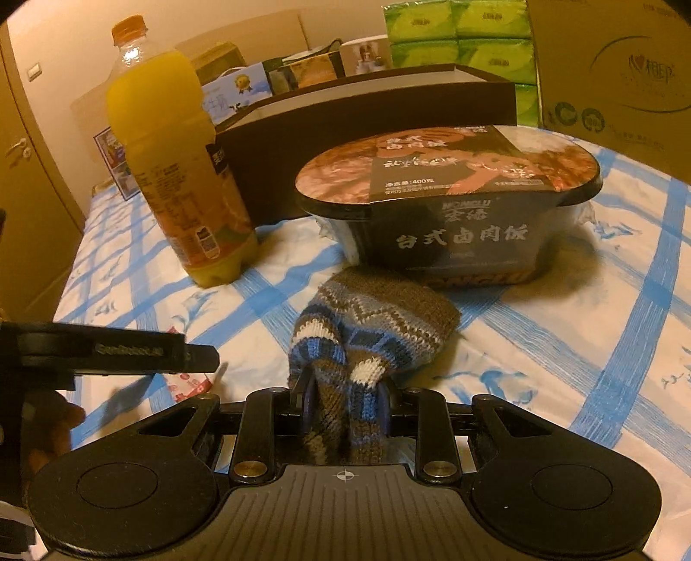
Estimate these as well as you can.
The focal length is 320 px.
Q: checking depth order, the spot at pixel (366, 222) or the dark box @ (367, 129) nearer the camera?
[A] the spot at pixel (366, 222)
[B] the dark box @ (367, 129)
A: A
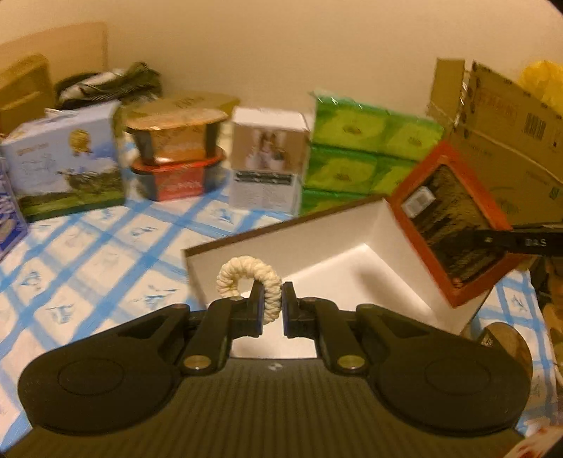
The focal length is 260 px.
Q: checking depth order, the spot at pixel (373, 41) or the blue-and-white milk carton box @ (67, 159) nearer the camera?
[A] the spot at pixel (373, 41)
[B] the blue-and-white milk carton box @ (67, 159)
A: B
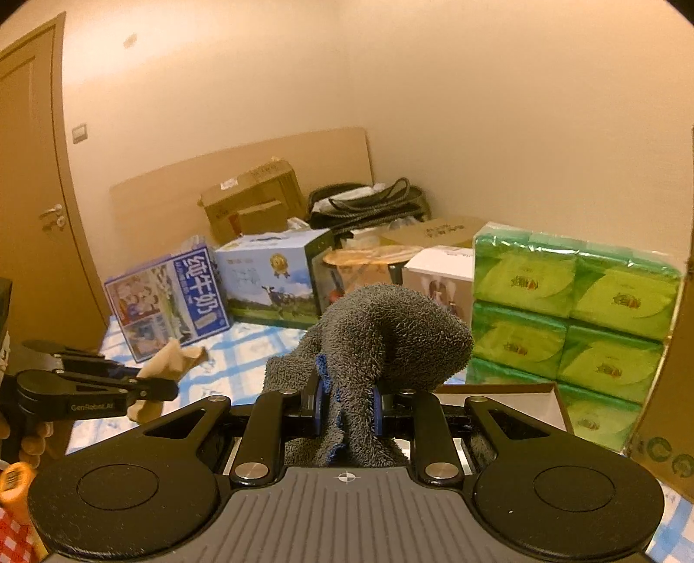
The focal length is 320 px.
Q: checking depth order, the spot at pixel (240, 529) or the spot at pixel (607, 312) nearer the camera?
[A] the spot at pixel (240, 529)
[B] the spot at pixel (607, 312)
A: A
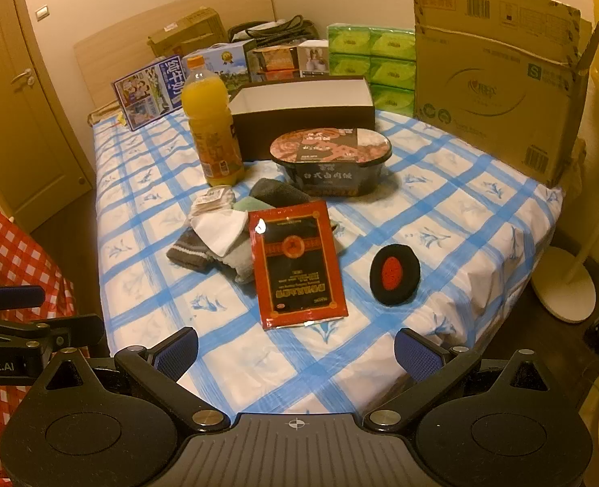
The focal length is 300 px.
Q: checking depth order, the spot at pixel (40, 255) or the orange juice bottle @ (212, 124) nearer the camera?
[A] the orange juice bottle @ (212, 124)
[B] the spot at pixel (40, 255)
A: A
